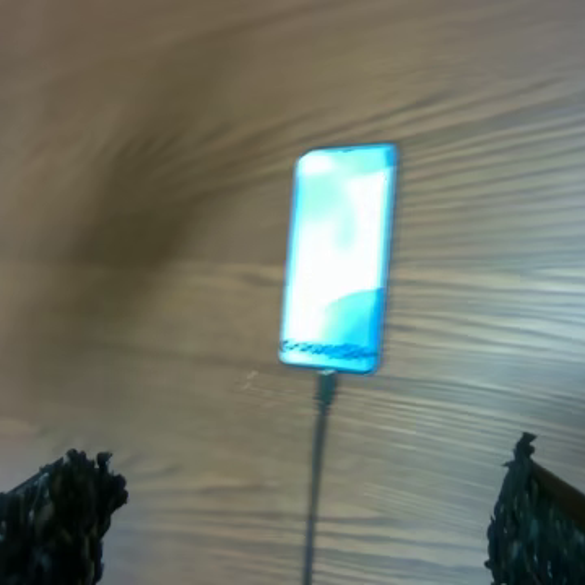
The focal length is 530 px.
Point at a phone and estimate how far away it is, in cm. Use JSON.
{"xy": [338, 251], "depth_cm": 37.4}
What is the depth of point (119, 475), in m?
0.464
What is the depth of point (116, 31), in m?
0.530
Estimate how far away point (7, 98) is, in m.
0.615
